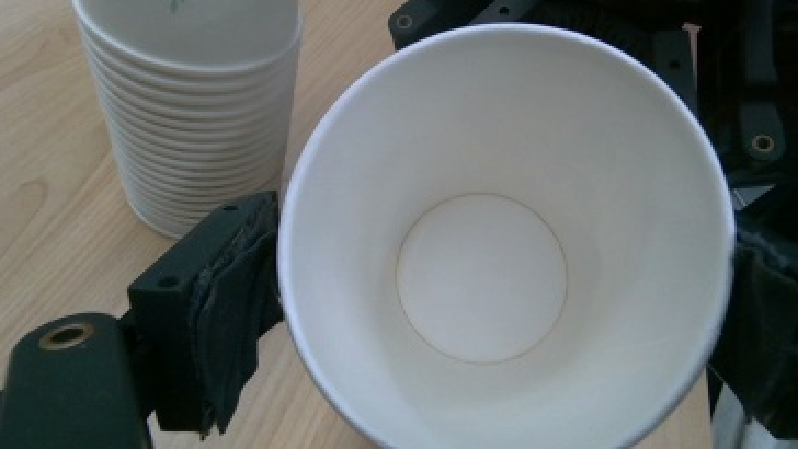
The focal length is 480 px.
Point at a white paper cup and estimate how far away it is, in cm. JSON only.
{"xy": [507, 224], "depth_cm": 11.4}
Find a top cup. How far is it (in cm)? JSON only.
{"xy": [198, 7], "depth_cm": 13.4}
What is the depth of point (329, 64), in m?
0.322
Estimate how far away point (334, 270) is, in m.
0.088
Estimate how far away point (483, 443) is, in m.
0.089
